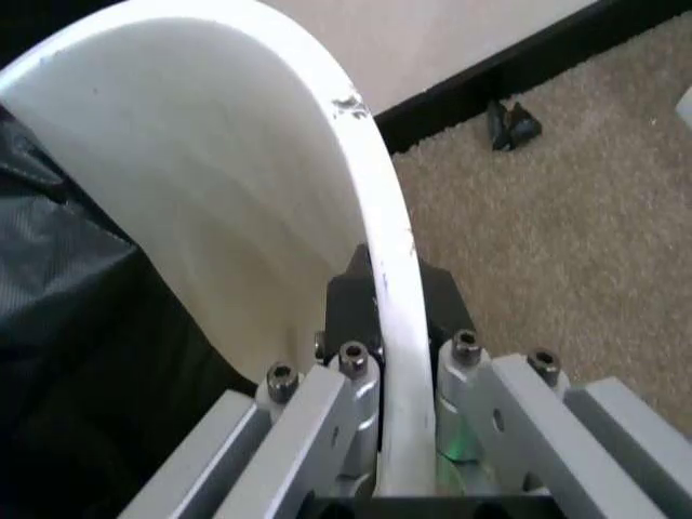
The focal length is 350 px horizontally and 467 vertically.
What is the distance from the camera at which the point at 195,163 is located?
182 mm

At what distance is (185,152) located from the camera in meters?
0.179

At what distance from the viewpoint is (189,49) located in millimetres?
141

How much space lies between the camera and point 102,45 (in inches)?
5.74

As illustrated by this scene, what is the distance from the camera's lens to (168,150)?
17.9 cm

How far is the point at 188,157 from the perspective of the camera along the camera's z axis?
18.1 centimetres

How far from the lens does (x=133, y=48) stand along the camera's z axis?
146 mm

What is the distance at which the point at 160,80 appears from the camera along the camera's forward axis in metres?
0.155

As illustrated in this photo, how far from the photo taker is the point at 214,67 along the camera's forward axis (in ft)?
0.470
